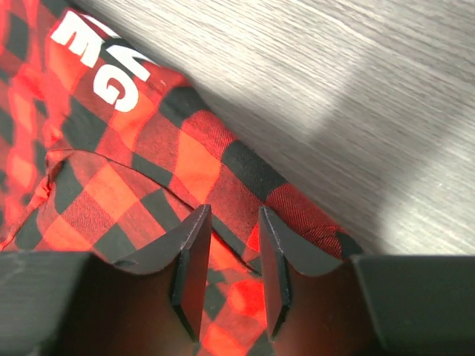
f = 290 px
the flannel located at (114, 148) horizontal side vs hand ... left
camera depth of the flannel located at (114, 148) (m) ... 0.23
